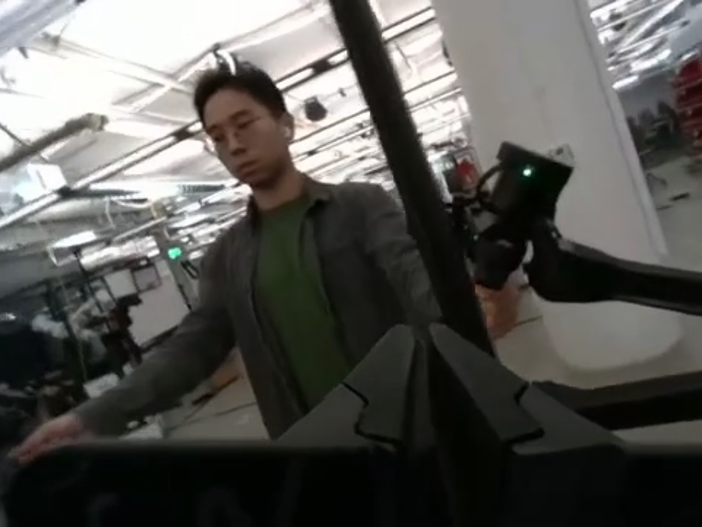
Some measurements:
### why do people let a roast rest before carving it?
resting lets the juices settle back into the meat so fewer run out when you cut it.

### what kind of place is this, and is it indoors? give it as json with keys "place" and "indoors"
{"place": "large workshop or lab space", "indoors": true}

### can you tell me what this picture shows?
a tilted view past dark gripper fingers of a person in glasses, a grey overshirt and a green top looking down in a big, brightly lit workshop, with a black robot arm to the right.

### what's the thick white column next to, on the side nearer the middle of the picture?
a black robot arm with a green light

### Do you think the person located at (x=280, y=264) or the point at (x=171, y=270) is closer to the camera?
person located at (x=280, y=264)

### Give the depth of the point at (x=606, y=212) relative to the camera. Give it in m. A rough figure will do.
2.2

